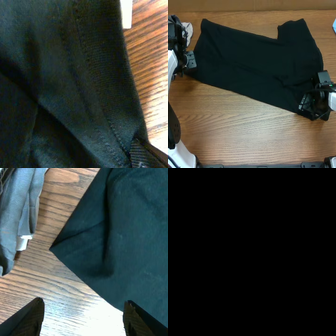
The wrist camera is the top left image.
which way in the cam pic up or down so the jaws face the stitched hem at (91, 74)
up
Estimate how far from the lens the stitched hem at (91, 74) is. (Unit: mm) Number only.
81
